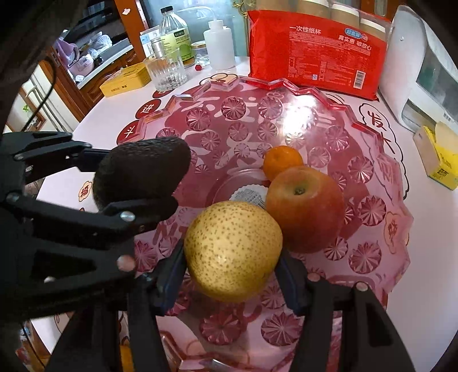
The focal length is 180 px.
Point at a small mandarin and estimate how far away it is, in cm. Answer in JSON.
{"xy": [282, 160], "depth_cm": 15.7}
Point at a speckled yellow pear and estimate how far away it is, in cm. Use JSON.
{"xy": [232, 249], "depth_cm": 8.1}
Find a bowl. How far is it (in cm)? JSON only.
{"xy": [372, 229], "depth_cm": 11.0}
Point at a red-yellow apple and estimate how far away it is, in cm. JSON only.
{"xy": [306, 208], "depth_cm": 10.8}
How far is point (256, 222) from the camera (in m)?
0.088
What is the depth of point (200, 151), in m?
0.202
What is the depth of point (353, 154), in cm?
14.2
